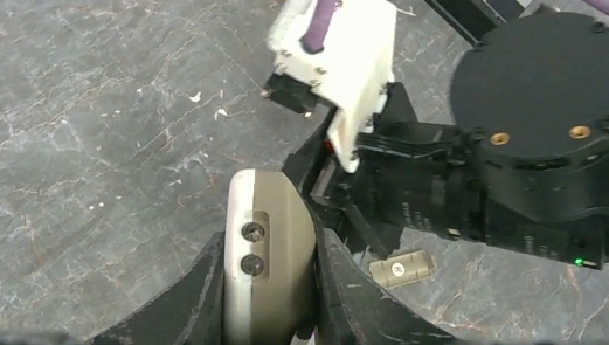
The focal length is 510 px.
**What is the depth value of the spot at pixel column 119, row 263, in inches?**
14.2 inches.

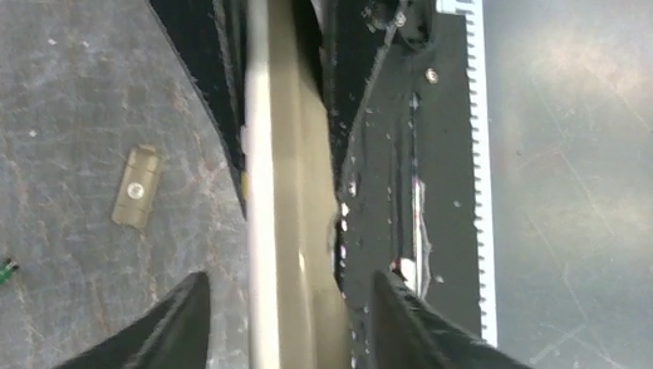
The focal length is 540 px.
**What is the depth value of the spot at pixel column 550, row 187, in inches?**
18.5 inches.

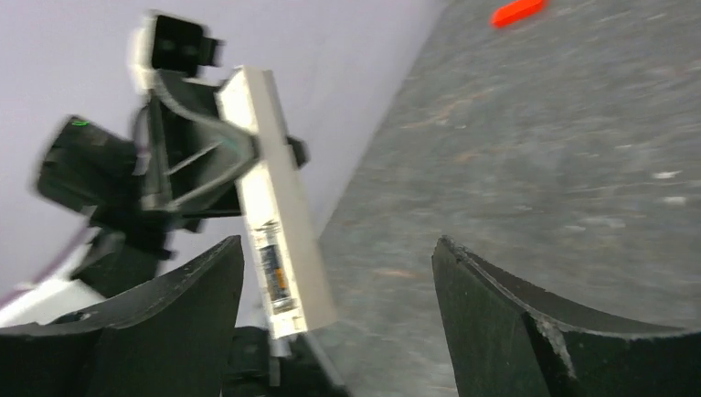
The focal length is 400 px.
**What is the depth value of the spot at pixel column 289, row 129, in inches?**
30.3 inches.

